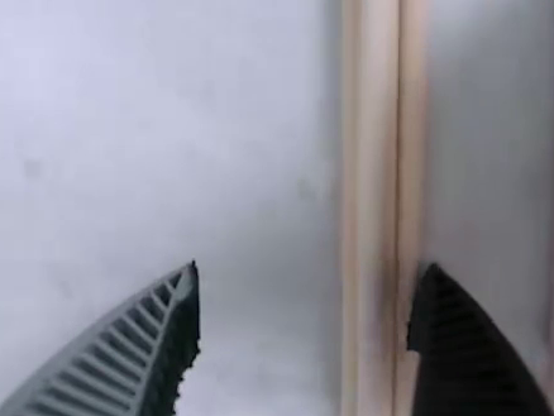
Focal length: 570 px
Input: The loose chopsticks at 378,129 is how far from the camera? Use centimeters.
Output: About 12 cm.
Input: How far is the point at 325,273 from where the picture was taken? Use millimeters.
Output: About 133 mm.
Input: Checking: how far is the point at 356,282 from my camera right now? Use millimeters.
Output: About 133 mm.
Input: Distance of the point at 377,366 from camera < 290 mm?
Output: Yes.
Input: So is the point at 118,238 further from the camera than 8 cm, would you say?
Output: Yes.
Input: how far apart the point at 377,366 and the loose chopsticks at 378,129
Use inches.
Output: About 2 in.
